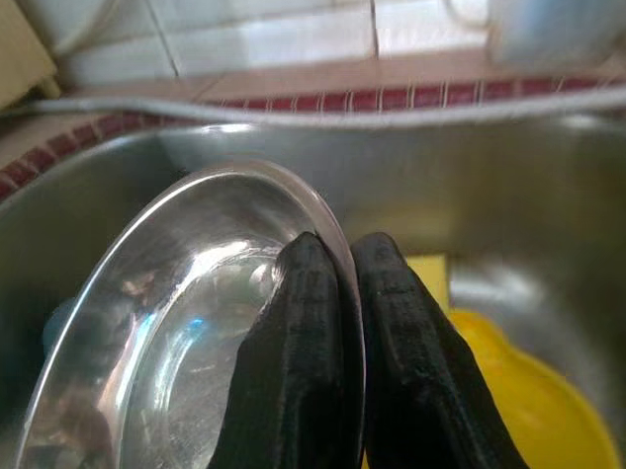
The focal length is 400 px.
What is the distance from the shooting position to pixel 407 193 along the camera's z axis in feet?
0.857

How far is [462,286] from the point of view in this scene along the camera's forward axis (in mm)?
285

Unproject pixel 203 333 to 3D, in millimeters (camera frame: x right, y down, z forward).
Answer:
(-45, 40, 163)

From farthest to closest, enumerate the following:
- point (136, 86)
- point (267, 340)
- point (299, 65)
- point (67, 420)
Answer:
1. point (136, 86)
2. point (299, 65)
3. point (67, 420)
4. point (267, 340)

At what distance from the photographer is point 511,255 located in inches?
10.28

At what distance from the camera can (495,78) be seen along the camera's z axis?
22.5cm

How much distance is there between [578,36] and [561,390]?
172 millimetres

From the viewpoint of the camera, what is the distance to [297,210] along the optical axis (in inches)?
4.45

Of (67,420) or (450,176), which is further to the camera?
(450,176)

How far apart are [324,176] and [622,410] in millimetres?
205

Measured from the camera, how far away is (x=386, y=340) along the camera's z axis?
0.211 ft

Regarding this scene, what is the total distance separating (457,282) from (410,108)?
0.132 m

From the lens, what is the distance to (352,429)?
0.217 ft

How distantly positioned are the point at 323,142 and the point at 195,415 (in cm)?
17.3

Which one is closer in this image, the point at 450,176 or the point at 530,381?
the point at 530,381

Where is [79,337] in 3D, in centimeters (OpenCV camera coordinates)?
(-9.9, 4.4, 16.9)

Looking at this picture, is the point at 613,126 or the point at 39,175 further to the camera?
the point at 39,175

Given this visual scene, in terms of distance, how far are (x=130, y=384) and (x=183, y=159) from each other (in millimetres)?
184

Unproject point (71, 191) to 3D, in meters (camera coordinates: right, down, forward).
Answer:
(-0.180, -0.033, 0.295)

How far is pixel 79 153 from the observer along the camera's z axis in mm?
296

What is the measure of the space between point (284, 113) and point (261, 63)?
0.096m

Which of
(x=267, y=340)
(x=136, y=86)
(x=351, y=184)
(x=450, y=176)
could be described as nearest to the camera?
(x=267, y=340)

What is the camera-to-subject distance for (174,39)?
1.108ft
